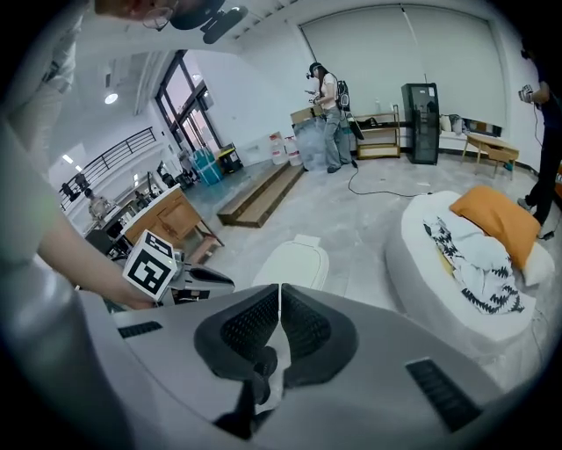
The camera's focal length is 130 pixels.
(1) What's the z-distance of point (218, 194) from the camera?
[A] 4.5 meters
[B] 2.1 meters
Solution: [B]
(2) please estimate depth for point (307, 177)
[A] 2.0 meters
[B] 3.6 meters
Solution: [A]
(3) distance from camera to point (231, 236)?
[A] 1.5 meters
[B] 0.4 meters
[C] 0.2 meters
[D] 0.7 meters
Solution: [A]
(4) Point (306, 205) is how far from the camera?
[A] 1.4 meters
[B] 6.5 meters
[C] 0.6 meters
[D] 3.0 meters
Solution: [A]
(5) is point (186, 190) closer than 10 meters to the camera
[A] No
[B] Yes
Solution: [B]
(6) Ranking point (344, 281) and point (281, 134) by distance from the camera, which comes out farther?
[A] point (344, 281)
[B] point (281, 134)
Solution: [B]
